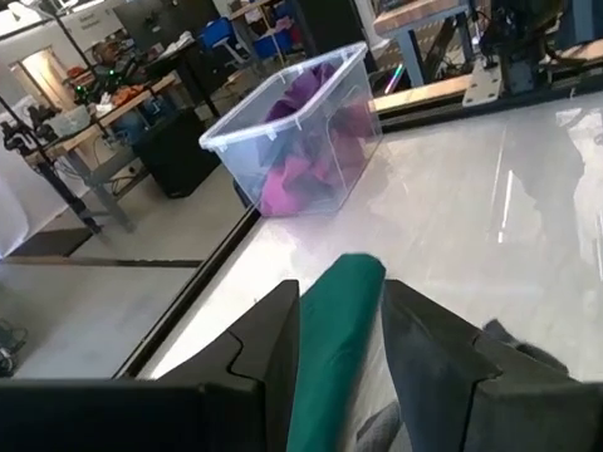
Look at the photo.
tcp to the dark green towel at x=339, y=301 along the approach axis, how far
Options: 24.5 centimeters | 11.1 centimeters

24.5 centimeters

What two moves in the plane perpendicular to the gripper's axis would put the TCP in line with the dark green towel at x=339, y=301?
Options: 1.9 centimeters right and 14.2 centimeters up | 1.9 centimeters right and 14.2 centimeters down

1.9 centimeters right and 14.2 centimeters down

